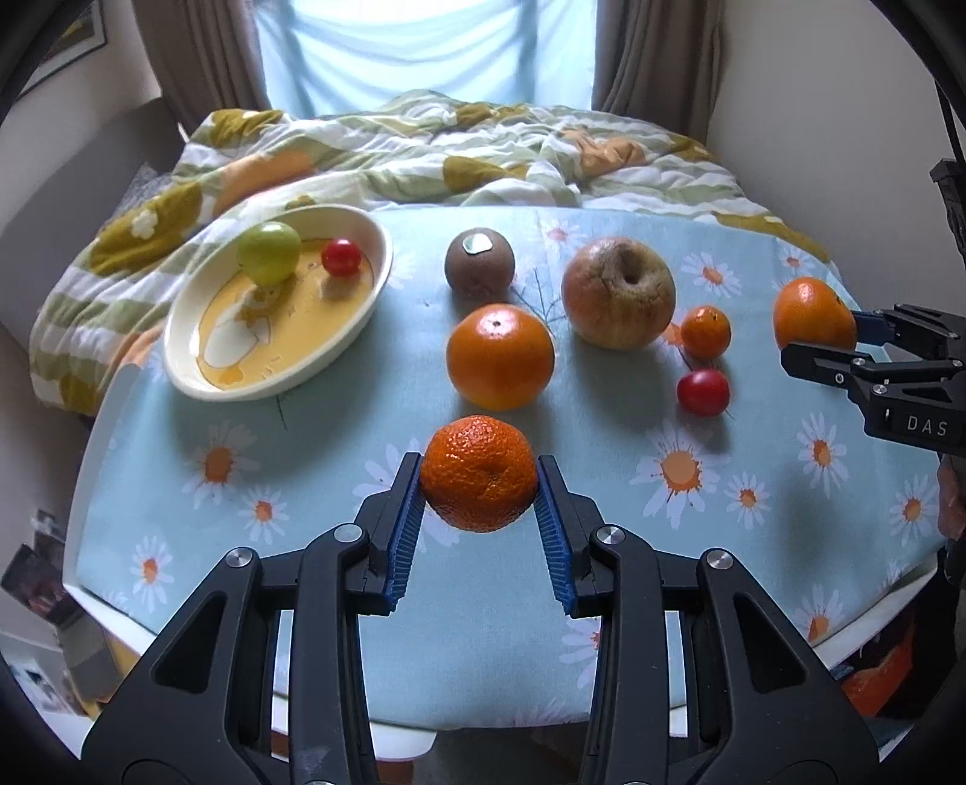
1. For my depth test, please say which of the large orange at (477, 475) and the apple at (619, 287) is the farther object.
I think the apple.
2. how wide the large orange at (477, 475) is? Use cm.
Something like 3.4 cm.
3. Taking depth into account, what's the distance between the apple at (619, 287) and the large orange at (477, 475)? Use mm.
Straight line: 142 mm.
